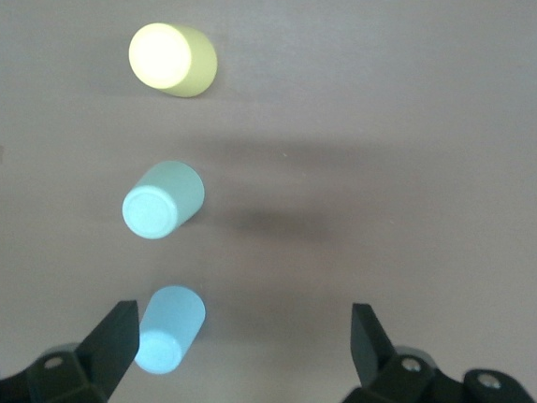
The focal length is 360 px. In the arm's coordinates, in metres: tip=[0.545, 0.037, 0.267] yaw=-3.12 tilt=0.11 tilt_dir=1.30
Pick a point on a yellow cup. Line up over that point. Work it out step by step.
Yellow cup: pixel (173, 61)
Going straight down, the gripper lands at: (268, 180)
Gap right in the image ~ -0.078 m
Gap up in the image ~ 0.129 m
Image right, in the arm's axes = (cos(yaw), sin(yaw)) = (cos(-3.12), sin(-3.12)) = (-1.000, -0.022)
Image up, in the arm's axes = (-sin(yaw), cos(yaw)) = (0.022, -1.000)
Move = gap right * image right + gap up * image up = -0.078 * (-1.000, -0.022) + 0.129 * (0.022, -1.000) = (0.081, -0.127) m
New position = tip + move = (0.545, 0.037) + (0.081, -0.127) = (0.626, -0.090) m
Length of the move = sqrt(0.081**2 + (-0.127)**2) = 0.151 m
Lined up already (within 0.02 m)? 0.151 >= 0.02, so no
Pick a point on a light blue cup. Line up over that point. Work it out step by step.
Light blue cup: pixel (167, 196)
Going straight down, the gripper lands at: (268, 180)
Gap right in the image ~ -0.094 m
Gap up in the image ~ 0.004 m
Image right, in the arm's axes = (cos(yaw), sin(yaw)) = (cos(-3.12), sin(-3.12)) = (-1.000, -0.022)
Image up, in the arm's axes = (-sin(yaw), cos(yaw)) = (0.022, -1.000)
Move = gap right * image right + gap up * image up = -0.094 * (-1.000, -0.022) + 0.004 * (0.022, -1.000) = (0.094, -0.002) m
New position = tip + move = (0.545, 0.037) + (0.094, -0.002) = (0.639, 0.035) m
Length of the move = sqrt(0.094**2 + (-0.002)**2) = 0.094 m
Lined up already (within 0.02 m)? 0.094 >= 0.02, so no
